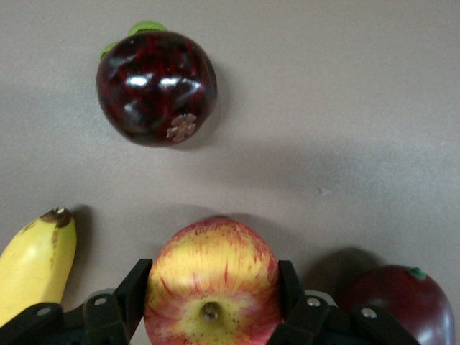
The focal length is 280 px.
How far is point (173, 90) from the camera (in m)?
0.127
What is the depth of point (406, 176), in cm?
18.3
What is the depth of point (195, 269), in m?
0.122
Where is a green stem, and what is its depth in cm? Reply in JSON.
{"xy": [147, 26], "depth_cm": 13.8}
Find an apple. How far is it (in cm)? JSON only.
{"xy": [211, 282], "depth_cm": 12.1}
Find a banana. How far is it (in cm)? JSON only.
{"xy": [34, 272], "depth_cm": 15.6}
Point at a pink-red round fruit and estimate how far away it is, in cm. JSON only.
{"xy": [402, 303], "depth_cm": 14.4}
